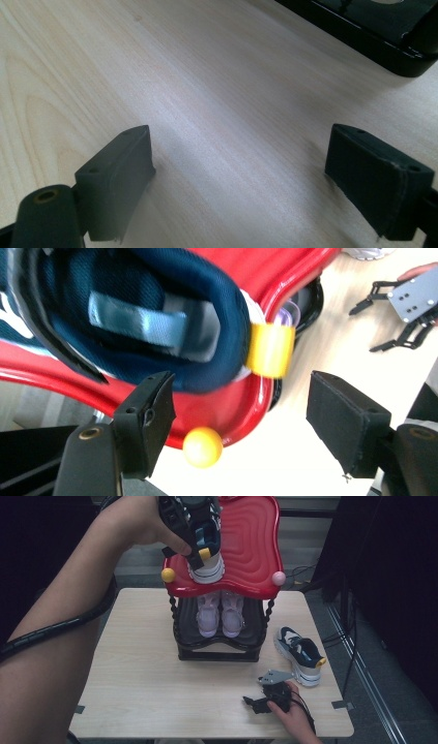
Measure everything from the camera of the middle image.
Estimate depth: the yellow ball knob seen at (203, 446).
6.5 in
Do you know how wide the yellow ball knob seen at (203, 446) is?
1.2 in
